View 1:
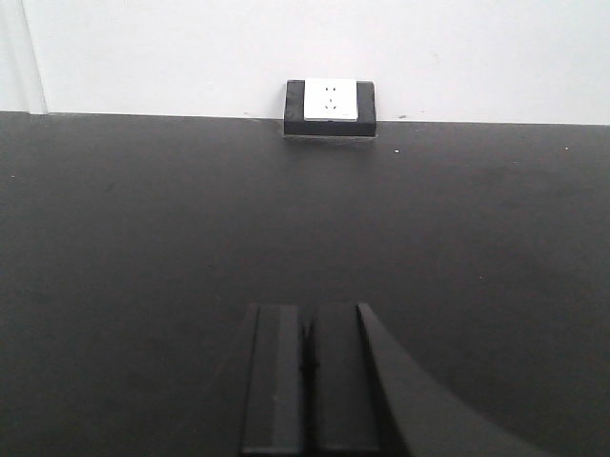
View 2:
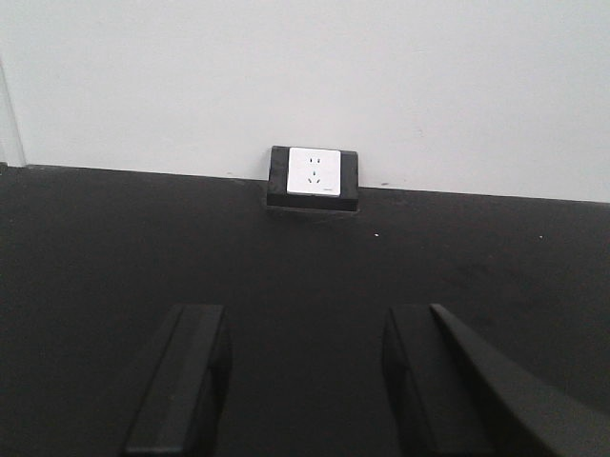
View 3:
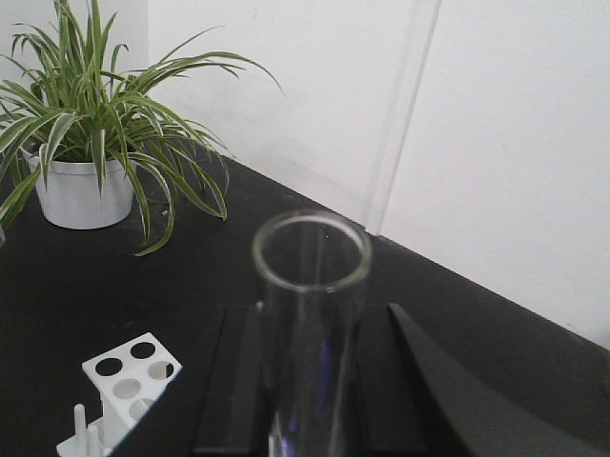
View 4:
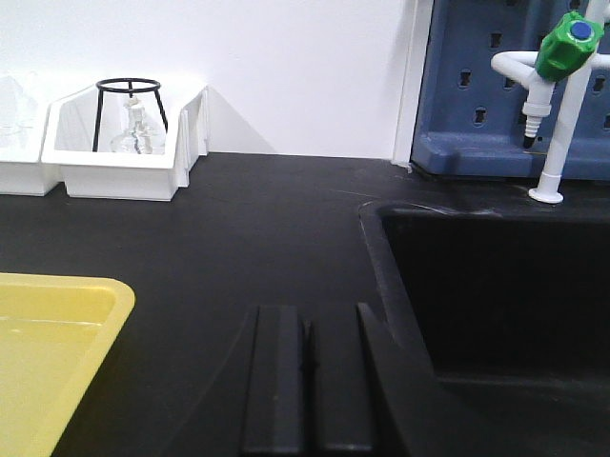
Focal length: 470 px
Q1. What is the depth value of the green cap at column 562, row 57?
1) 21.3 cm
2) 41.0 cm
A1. 2) 41.0 cm

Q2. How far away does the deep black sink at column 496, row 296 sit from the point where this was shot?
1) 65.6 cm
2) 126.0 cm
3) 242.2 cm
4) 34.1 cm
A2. 1) 65.6 cm

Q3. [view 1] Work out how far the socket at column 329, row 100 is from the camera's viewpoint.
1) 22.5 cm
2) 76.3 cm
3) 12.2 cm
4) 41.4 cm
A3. 2) 76.3 cm

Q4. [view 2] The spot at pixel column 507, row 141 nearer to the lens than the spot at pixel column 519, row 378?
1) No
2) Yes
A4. 1) No

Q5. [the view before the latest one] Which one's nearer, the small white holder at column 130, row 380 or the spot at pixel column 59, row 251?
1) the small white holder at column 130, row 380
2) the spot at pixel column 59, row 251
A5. 1) the small white holder at column 130, row 380

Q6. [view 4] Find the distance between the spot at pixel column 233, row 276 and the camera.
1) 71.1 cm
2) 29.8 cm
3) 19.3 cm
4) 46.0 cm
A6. 4) 46.0 cm

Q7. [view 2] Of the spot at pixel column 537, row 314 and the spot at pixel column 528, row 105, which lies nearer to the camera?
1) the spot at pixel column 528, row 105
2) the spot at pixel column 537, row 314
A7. 2) the spot at pixel column 537, row 314

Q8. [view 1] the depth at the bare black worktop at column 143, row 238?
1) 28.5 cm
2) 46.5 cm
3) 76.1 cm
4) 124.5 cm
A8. 2) 46.5 cm

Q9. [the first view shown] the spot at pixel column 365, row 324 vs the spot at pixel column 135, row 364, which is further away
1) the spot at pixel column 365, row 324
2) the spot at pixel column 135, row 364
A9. 2) the spot at pixel column 135, row 364

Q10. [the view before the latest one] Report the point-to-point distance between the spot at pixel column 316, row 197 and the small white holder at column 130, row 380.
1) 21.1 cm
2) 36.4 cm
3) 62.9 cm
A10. 3) 62.9 cm

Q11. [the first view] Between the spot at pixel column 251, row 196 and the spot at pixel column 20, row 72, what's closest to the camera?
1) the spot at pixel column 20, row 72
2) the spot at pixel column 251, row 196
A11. 2) the spot at pixel column 251, row 196

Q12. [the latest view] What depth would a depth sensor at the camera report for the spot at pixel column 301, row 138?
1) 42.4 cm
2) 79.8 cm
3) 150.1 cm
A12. 2) 79.8 cm

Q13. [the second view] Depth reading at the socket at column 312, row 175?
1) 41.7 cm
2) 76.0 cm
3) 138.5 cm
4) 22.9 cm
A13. 2) 76.0 cm

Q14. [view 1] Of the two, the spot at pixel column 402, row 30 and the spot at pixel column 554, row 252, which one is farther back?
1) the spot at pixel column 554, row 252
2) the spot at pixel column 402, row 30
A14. 2) the spot at pixel column 402, row 30

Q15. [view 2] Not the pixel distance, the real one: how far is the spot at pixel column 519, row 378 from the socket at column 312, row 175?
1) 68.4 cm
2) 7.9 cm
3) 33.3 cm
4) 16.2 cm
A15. 1) 68.4 cm

